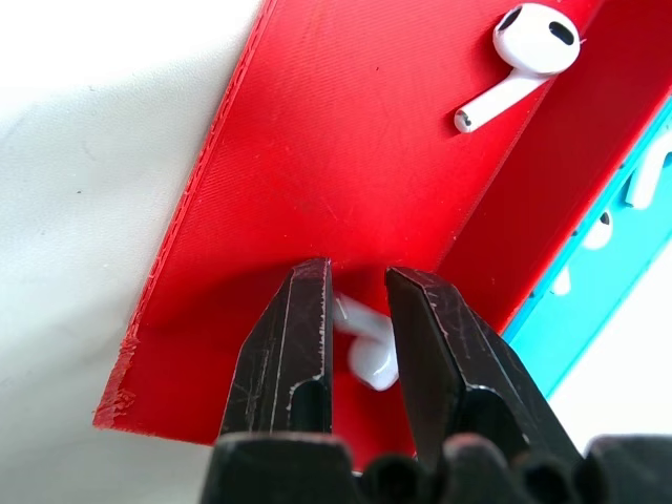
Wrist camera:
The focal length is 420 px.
Prompt: The red tray located at x=314, y=158 is how far from the camera?
A: 45 mm
B: 97 mm
C: 211 mm
D: 21 mm
Response: B

Prompt: What's the distance from my viewpoint to pixel x=496, y=164?
A: 105 mm
B: 51 mm
Response: A

Prompt: What's the depth to the earbud located at x=368, y=355?
A: 105 mm
B: 56 mm
Response: A

Prompt: What's the distance to pixel x=57, y=318 from the camera position?
A: 98 mm
B: 56 mm
C: 32 mm
Response: A

